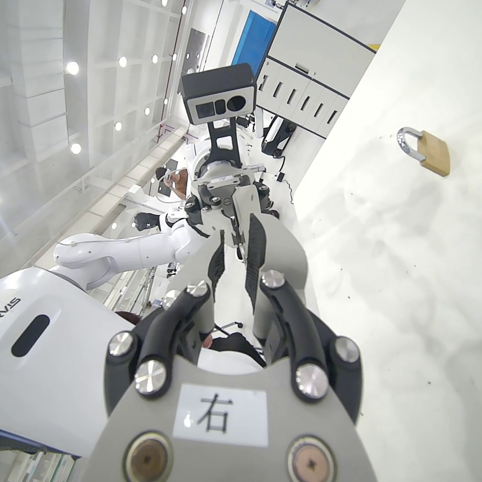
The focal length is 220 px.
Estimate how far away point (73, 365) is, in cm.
33.4
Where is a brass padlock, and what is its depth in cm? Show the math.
Position in the image: (428, 150)
Edge pixels: (396, 133), (450, 163)
Size in the image = sqrt((450 - 396)^2 + (163 - 133)^2) = 62 px
True size ≈ 6.5 cm
Depth = focal length * true size / size in the image = 220 * 6.5 / 62 = 23.1 cm
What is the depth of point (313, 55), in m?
1.80
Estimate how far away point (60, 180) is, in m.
3.96
